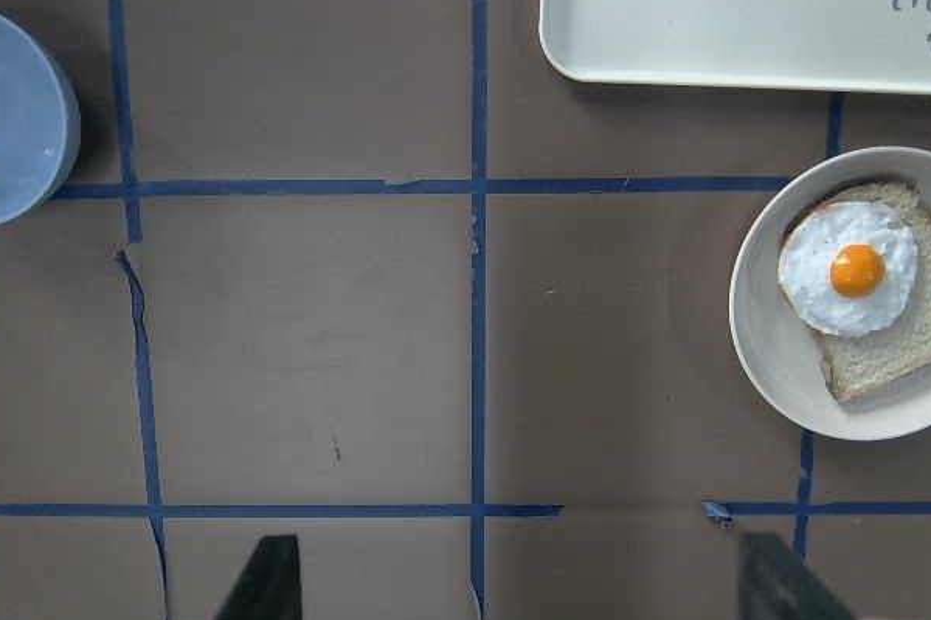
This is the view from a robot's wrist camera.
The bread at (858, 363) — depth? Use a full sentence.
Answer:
From where the picture was taken, the bread at (858, 363) is about 494 mm away.
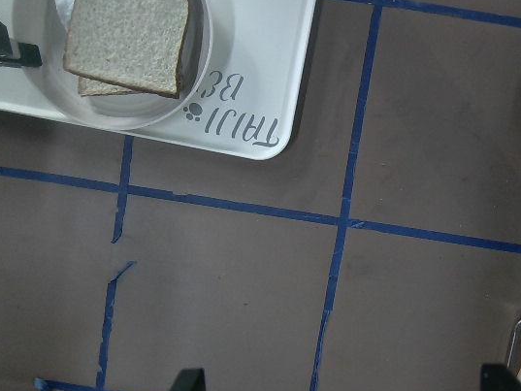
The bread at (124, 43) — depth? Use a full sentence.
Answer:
From where the picture was taken, the bread at (124, 43) is about 435 mm away.
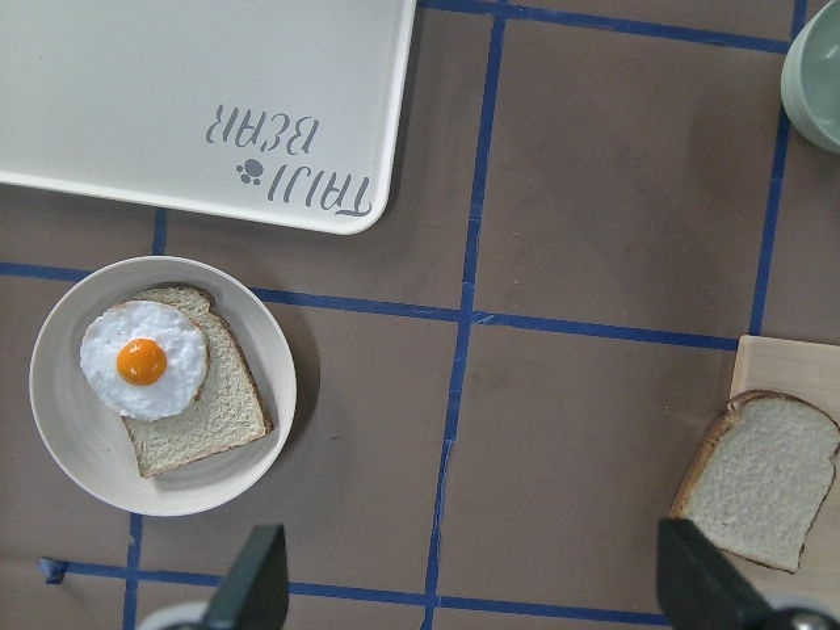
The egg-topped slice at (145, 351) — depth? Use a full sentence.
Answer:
From where the picture was taken, the egg-topped slice at (145, 351) is about 449 mm away.
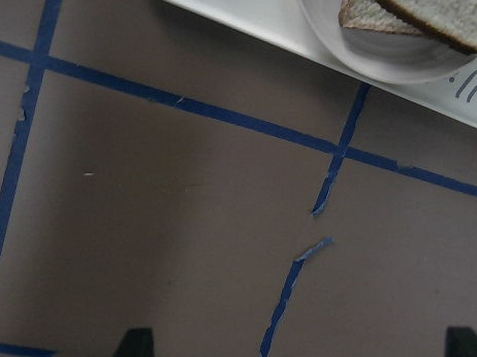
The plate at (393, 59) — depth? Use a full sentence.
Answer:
From where the picture was taken, the plate at (393, 59) is about 386 mm away.
